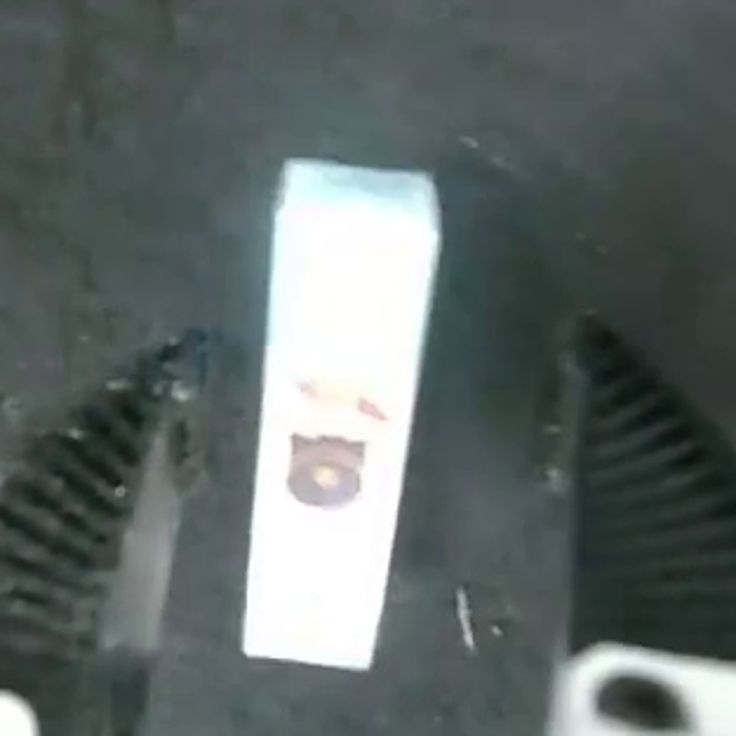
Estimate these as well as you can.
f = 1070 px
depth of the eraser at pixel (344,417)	12 cm
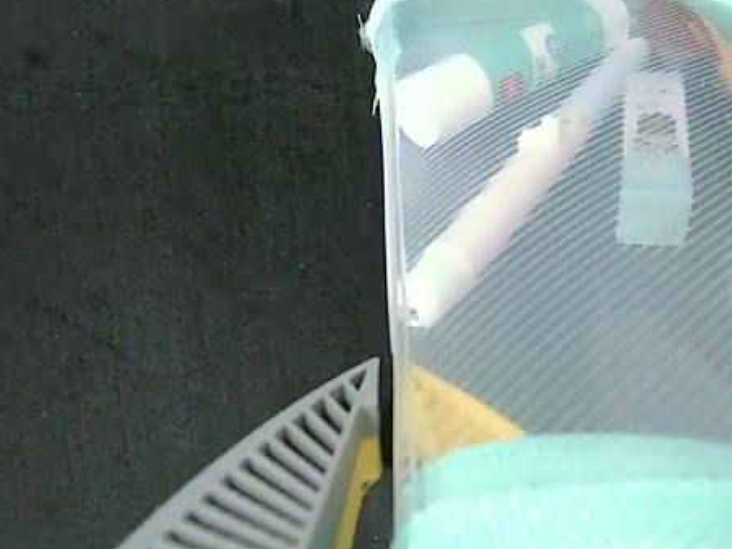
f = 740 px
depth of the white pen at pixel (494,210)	22 cm
